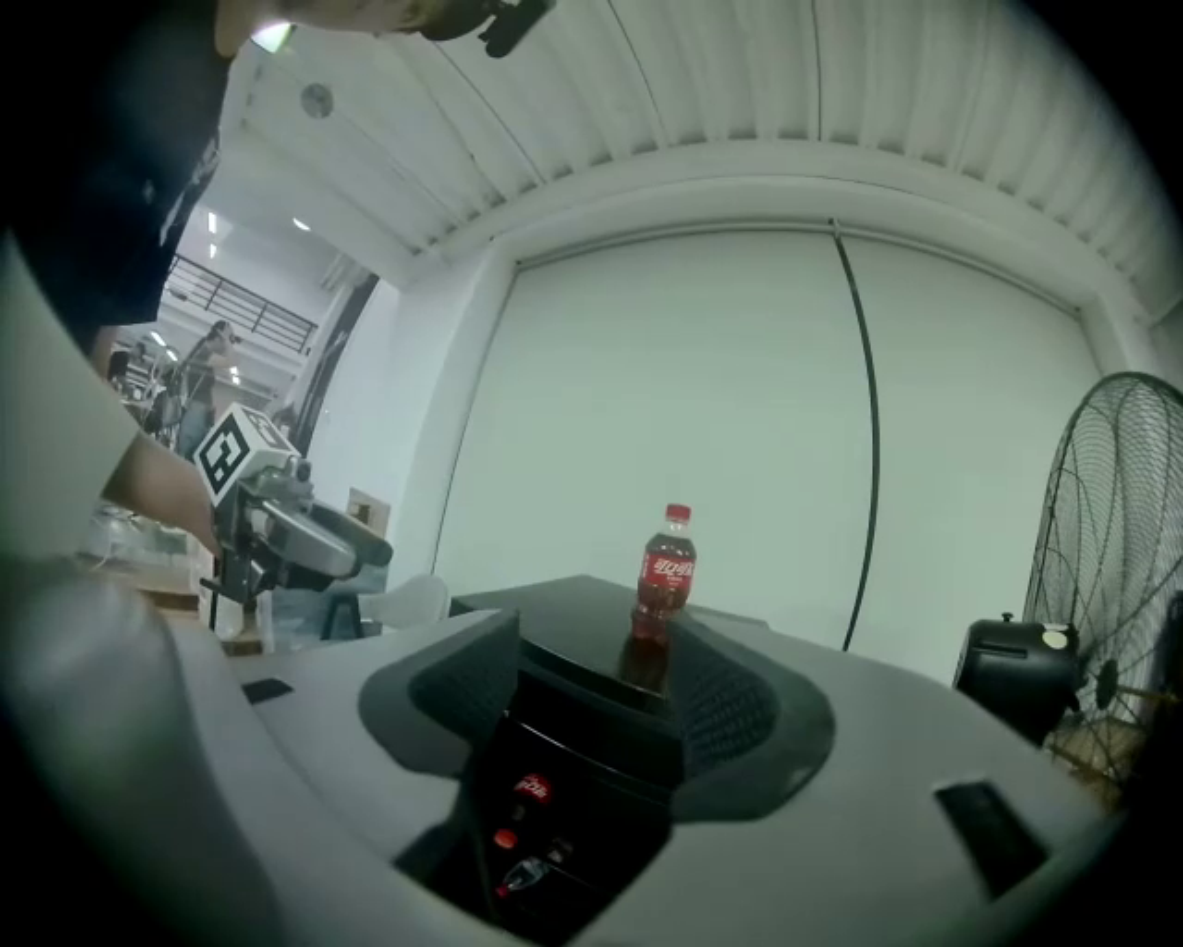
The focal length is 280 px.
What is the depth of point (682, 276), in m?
1.021
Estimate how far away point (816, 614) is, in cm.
63.6
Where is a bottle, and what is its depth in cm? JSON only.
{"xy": [668, 566], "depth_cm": 28.6}
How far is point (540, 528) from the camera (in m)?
1.058
